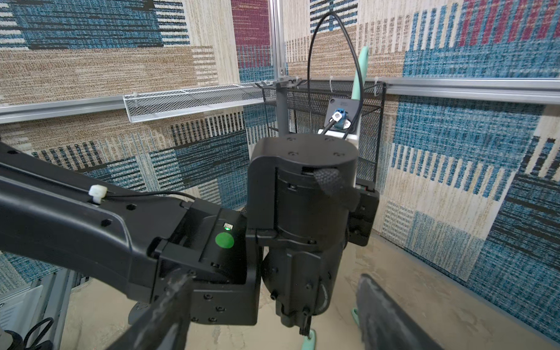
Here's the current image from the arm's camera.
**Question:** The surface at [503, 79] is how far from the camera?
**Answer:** 32.0cm

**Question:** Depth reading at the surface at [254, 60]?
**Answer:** 69.3cm

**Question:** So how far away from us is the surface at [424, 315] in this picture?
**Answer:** 41.5cm

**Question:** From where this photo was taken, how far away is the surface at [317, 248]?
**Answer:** 13.3cm

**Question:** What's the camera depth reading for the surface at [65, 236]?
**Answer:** 13.1cm

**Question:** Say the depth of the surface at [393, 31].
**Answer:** 43.5cm

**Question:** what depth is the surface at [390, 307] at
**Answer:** 7.5cm

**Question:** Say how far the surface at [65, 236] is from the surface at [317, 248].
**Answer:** 16.3cm

